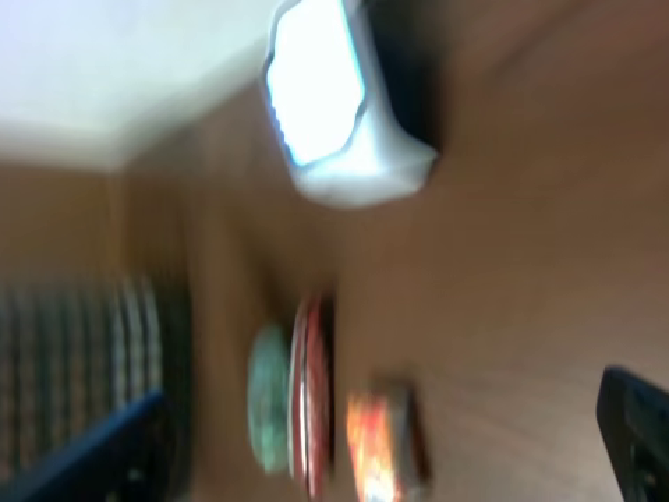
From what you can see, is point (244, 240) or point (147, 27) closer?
point (147, 27)

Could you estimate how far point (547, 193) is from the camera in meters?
0.248

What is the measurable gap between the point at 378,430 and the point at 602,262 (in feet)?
0.614

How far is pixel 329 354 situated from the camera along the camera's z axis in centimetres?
40.7

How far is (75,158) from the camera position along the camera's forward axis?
2.855 ft

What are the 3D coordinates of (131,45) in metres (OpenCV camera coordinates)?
(-0.204, -0.208, 0.472)

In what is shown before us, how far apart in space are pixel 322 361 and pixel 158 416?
313mm

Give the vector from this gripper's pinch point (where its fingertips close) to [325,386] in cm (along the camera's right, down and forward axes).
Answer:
(-1.5, 8.6, 30.8)

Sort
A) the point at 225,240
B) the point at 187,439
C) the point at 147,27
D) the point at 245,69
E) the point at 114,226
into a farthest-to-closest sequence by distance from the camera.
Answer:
1. the point at 114,226
2. the point at 187,439
3. the point at 225,240
4. the point at 245,69
5. the point at 147,27

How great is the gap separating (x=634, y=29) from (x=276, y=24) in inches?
8.38

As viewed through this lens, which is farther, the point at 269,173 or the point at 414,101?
the point at 269,173

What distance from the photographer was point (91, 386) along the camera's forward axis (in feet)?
1.813

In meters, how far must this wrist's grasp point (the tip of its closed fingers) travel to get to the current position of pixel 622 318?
0.188

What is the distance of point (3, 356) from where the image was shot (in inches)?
19.53

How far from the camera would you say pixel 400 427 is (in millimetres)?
326

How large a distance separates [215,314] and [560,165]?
1.501 ft

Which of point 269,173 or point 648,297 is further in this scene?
point 269,173

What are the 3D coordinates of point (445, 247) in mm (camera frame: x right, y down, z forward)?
(76, -2, 305)

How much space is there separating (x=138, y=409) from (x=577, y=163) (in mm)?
237

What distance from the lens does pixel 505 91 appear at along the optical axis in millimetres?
267

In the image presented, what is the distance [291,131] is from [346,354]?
7.52 inches

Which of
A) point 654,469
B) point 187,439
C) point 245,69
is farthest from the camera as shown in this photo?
point 187,439

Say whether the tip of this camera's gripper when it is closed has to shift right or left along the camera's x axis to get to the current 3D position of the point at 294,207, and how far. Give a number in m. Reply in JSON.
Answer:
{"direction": "left", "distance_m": 0.045}

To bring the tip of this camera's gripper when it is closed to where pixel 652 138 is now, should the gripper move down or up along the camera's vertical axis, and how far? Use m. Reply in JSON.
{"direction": "up", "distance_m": 0.089}

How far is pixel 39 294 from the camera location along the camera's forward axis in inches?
21.12

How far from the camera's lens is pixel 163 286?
2.115 feet

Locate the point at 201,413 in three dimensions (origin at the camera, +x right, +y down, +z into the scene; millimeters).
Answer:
(-178, 220, 627)
